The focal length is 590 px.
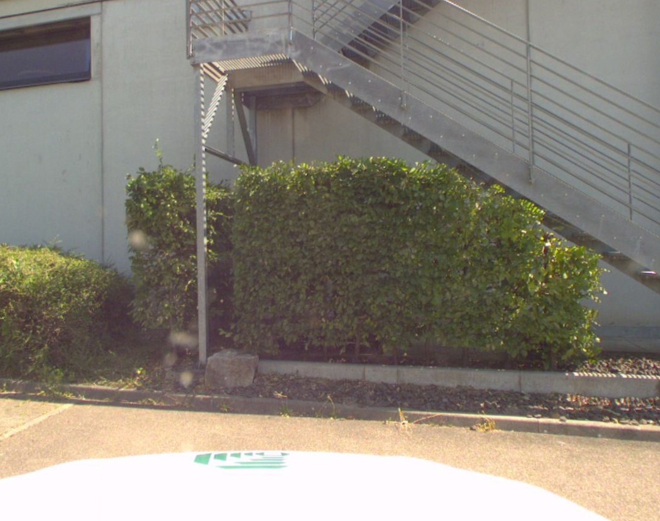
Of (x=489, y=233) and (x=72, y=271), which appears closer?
(x=489, y=233)

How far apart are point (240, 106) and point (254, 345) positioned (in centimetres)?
356

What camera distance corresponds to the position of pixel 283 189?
5545mm

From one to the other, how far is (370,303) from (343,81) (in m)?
2.03

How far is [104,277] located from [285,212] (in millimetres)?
2461

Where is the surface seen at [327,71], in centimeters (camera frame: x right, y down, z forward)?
(-6, -175, 553)

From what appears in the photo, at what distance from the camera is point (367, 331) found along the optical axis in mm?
5630

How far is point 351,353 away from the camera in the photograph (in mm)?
6310

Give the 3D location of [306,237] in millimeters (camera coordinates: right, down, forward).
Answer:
(-264, -209, 5560)

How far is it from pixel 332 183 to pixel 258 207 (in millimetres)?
742

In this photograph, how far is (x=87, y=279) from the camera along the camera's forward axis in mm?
6245

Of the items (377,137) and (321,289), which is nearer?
(321,289)

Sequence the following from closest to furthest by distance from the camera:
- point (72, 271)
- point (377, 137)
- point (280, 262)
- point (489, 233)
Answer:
point (489, 233) < point (280, 262) < point (72, 271) < point (377, 137)

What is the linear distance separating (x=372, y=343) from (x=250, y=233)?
1676mm

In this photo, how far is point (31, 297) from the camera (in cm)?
592

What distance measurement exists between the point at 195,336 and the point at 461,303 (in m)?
3.22

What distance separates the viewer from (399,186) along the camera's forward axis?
5.36m

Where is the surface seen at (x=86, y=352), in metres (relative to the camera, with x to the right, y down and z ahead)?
(-2.56, 0.95, 5.88)

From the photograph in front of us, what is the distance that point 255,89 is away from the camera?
22.5 ft

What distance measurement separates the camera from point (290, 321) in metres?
5.63

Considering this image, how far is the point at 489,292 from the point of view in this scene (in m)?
5.39

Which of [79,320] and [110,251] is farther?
[110,251]

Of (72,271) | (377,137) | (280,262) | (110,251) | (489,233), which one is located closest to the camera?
(489,233)
